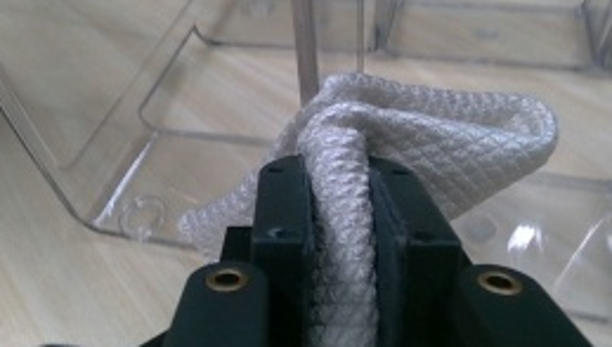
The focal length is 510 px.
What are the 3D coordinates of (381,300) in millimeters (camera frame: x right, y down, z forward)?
(11, 19, 79)

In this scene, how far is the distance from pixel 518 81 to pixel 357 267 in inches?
5.59

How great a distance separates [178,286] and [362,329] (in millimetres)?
81

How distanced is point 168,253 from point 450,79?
0.401 feet

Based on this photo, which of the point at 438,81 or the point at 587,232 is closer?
the point at 587,232

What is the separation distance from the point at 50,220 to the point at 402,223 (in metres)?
0.14

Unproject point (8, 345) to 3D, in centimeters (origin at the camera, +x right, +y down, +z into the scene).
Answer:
(-8.3, 4.8, 13.8)

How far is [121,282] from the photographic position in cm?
14.9

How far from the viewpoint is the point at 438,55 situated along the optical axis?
208mm

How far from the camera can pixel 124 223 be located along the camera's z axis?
0.16 metres

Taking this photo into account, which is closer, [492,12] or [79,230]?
[79,230]

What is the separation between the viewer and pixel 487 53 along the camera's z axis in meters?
0.21

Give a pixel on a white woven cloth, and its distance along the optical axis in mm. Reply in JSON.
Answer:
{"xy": [440, 131], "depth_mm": 99}

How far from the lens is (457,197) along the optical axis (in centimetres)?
11.2

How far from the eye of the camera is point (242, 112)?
0.19 meters

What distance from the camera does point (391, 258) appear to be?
0.07 meters

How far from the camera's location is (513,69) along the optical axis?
19.9cm

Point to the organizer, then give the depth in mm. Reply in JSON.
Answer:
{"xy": [490, 29], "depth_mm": 217}
